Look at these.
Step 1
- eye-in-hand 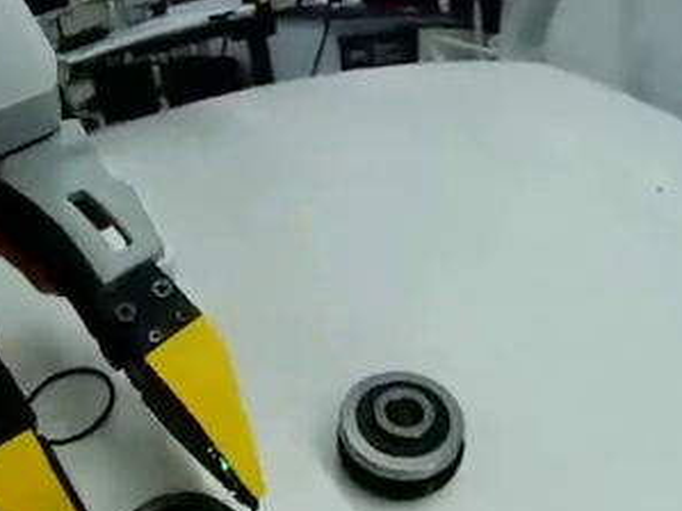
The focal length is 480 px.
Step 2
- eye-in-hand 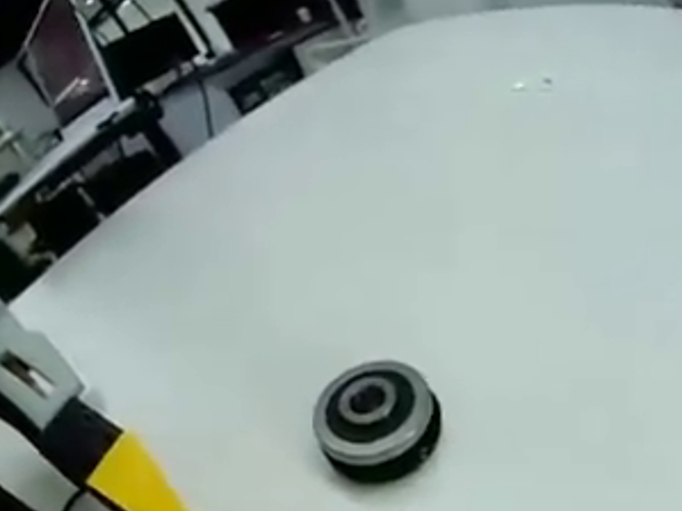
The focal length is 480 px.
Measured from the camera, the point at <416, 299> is 22.5 cm away.
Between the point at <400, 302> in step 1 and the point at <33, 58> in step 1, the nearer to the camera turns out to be the point at <33, 58> in step 1.
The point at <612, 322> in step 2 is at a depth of 17.5 cm.
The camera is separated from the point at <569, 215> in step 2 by 24.3 cm.
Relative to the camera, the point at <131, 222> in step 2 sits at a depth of 52.0 cm.
